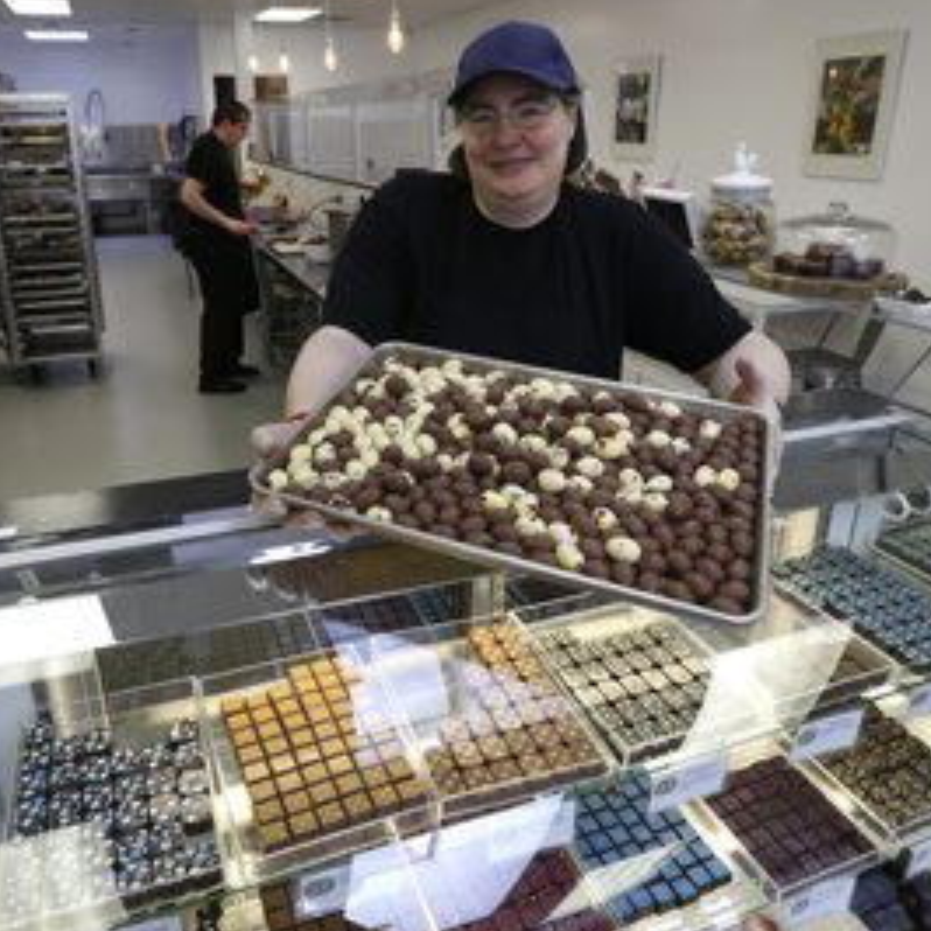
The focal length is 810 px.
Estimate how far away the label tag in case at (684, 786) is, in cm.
108.5
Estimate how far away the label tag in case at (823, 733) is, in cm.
114.4
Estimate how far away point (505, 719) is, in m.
1.139
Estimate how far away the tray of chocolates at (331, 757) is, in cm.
108.3
